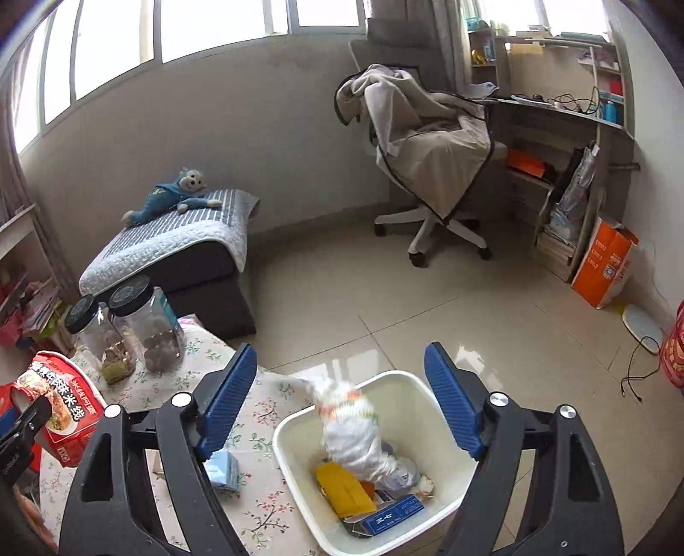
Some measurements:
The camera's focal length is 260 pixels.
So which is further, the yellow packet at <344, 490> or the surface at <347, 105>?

That's the surface at <347, 105>.

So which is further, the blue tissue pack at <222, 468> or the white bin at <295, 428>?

That's the white bin.

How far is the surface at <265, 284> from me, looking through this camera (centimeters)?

About 103.5 cm.

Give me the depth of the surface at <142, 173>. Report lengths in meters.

Estimated at 0.866 m.

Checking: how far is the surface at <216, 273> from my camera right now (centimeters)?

Approximately 63.9 cm.

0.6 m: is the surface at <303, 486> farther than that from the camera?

No.

